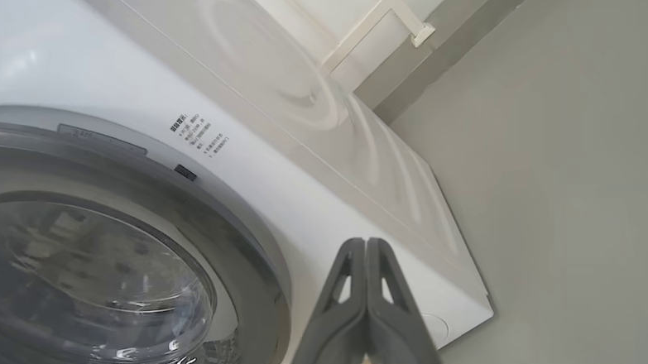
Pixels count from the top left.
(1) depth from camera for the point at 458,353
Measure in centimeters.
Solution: 59.5 cm.
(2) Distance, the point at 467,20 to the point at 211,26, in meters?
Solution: 0.841 m.
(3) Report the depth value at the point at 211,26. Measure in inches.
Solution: 20.2 in.
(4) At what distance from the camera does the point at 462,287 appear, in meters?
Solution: 0.539 m.
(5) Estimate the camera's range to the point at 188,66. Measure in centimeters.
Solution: 39.6 cm.
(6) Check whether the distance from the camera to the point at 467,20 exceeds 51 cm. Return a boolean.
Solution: True
